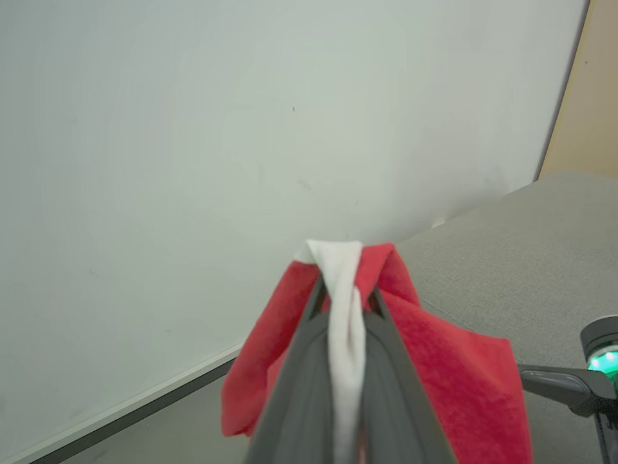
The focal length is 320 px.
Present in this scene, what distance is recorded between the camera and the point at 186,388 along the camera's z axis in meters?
0.73

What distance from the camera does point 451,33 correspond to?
0.79 m

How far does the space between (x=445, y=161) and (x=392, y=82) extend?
34.1 centimetres

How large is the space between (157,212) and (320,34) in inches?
17.82

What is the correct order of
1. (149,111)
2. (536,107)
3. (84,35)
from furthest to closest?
1. (536,107)
2. (149,111)
3. (84,35)

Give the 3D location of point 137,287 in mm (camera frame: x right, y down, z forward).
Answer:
(-314, 102, 598)

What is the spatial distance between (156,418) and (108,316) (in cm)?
29.5

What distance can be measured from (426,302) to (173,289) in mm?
483

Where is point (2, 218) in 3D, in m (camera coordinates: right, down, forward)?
(-0.431, -0.019, 0.463)

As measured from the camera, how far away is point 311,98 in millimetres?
653

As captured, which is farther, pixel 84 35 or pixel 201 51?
pixel 201 51

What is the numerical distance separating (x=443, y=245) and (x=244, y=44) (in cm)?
54.0

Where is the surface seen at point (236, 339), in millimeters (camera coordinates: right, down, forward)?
(-174, 260, 765)

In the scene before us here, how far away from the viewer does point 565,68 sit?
1.18 m

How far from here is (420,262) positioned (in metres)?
0.62

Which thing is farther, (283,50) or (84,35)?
(283,50)

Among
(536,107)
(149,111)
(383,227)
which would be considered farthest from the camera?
(536,107)

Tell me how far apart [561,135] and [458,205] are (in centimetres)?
62.6

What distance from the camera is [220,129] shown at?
58.1 cm

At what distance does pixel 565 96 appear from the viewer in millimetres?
1201

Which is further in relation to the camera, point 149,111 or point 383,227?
point 383,227

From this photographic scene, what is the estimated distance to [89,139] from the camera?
488 millimetres

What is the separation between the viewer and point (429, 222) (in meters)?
1.02
